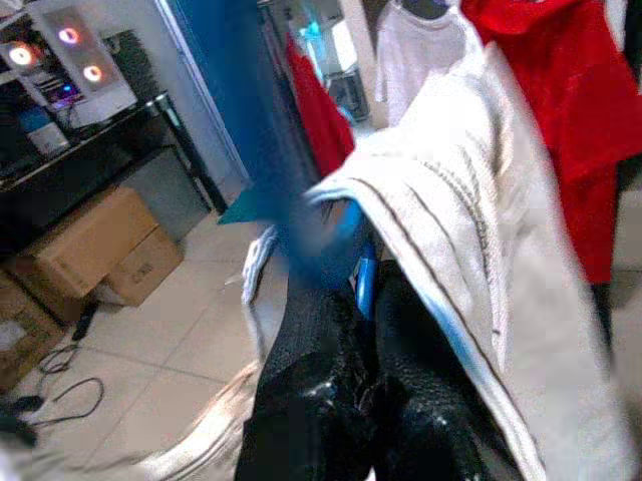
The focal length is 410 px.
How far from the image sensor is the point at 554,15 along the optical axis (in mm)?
551

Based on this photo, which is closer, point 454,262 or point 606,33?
point 454,262

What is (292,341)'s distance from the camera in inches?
2.59

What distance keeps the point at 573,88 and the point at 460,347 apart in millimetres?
649

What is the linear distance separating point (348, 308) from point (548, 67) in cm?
67.4

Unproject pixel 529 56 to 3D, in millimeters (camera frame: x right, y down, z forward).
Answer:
(313, -263, 606)

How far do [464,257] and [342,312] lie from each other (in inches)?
1.11

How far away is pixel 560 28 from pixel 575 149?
17.6 cm

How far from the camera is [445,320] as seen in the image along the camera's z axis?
0.219ft

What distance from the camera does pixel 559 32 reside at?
0.559 meters

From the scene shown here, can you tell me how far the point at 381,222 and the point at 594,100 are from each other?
645 mm

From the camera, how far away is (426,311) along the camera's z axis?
7.2cm

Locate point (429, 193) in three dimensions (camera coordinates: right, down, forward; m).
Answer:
(0.023, -0.008, 0.085)

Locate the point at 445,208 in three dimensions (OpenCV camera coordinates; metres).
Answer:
(0.026, -0.005, 0.084)

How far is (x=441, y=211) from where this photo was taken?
8.3 centimetres

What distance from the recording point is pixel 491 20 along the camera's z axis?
2.096 ft

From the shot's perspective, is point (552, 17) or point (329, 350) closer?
point (329, 350)

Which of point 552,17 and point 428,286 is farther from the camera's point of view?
point 552,17

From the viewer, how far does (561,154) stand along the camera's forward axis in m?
0.636

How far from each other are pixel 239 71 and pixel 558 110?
653mm

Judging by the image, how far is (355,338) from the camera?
2.64 inches
